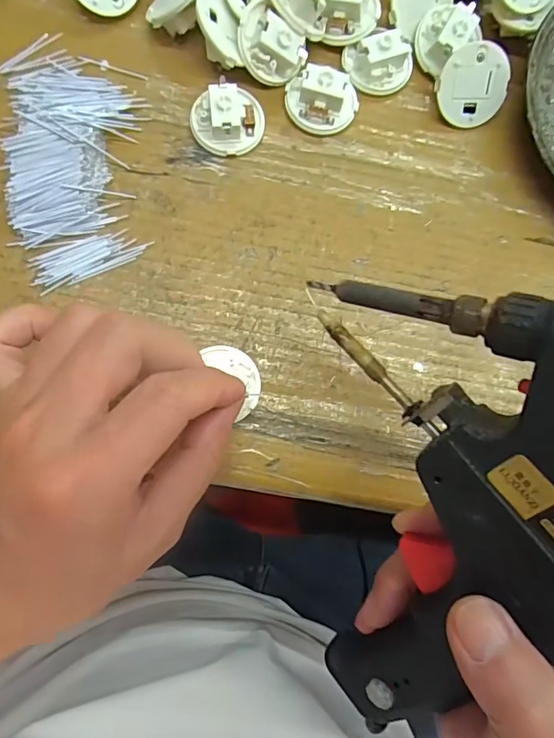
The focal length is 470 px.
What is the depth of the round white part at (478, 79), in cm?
25.5
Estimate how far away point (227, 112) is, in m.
0.239
